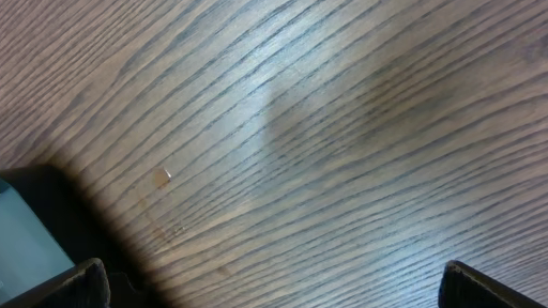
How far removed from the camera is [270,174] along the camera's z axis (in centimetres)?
21.9

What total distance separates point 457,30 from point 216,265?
0.681 ft

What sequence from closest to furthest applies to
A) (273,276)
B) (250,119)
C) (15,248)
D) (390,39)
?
(390,39), (250,119), (273,276), (15,248)

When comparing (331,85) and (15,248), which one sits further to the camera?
(15,248)

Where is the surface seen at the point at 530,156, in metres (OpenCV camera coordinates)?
(0.142, 0.001, 0.191)

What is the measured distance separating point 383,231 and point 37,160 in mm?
243

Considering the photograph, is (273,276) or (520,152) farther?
(273,276)

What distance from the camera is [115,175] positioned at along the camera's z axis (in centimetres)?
23.8

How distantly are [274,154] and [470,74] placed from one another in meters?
0.117

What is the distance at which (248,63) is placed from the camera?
203 millimetres

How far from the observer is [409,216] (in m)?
0.211

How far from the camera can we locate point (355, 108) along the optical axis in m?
0.200

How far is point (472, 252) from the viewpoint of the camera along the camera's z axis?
211 millimetres

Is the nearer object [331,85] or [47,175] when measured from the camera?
[331,85]

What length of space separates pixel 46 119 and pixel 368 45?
215 mm

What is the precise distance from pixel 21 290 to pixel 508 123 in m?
0.365

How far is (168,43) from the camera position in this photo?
8.17 inches

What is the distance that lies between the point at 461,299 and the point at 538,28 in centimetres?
16.0

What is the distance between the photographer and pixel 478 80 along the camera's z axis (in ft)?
0.608

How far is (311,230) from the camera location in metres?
0.224

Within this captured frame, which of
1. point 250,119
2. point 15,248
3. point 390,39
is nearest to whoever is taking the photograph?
point 390,39

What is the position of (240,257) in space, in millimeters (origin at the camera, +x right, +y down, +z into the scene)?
(-23, 71, 239)

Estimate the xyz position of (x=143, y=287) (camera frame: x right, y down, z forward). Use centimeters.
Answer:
(-9.6, 9.8, 25.4)
